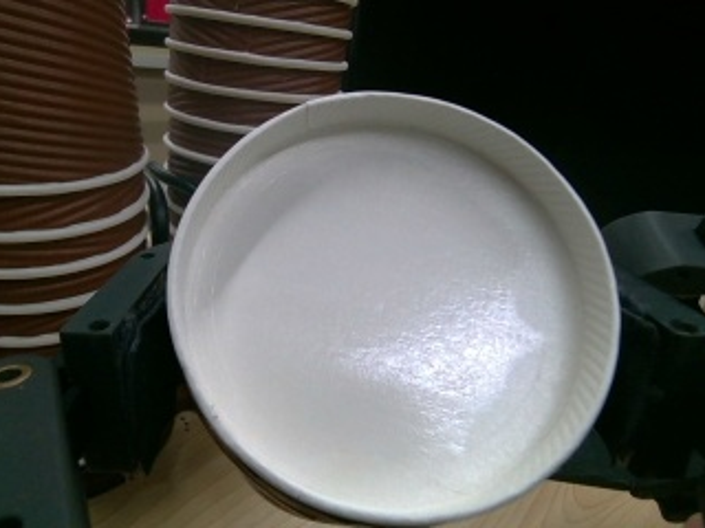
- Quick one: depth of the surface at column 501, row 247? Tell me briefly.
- Close to 9.5 centimeters.
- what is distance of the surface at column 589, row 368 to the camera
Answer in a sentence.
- The depth is 8.3 centimeters.
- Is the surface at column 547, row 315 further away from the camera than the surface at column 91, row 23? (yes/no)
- No
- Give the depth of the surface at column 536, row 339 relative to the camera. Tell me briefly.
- Looks like 8.9 centimeters.
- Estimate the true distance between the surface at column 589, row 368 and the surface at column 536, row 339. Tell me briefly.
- Looks like 0.9 centimeters.
